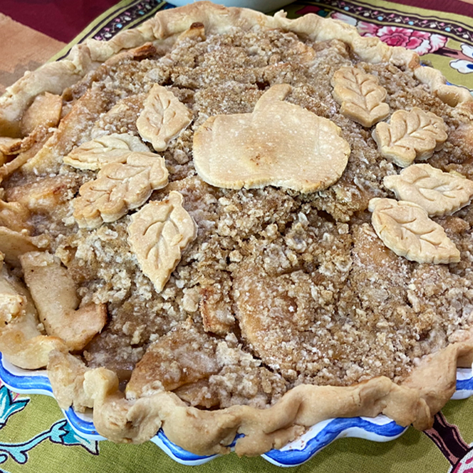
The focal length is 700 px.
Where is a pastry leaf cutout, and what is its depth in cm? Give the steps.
Position in the image: (161, 237)
Edges: (156, 290), (172, 190)
Apparent size = √((172 − 156)² + (290 − 190)²) = 101 px
True size ≈ 5.0 cm
Distance from the camera = focal length × true size / apparent size = 700 × 5.0 / 101 = 34.7 cm
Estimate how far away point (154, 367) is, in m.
0.33
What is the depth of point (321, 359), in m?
0.33
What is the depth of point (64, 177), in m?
0.38
